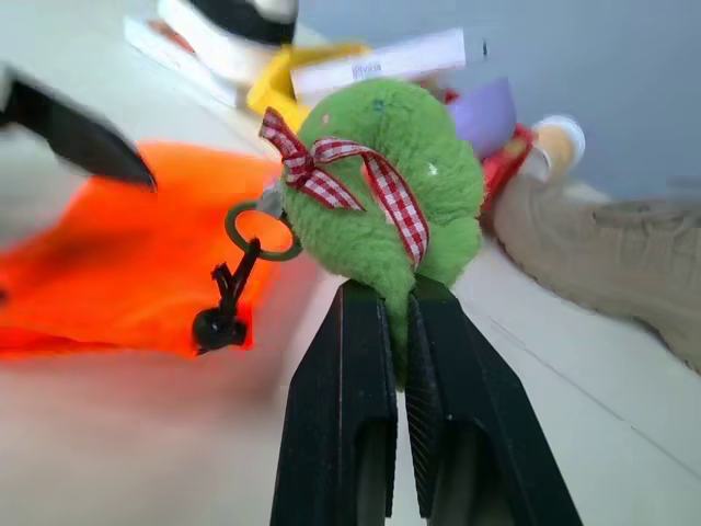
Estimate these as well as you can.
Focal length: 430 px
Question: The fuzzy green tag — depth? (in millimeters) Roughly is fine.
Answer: 97 millimetres.

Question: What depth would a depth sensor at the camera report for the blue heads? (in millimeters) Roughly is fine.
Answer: I can't tell, because I don't see any blue heads.

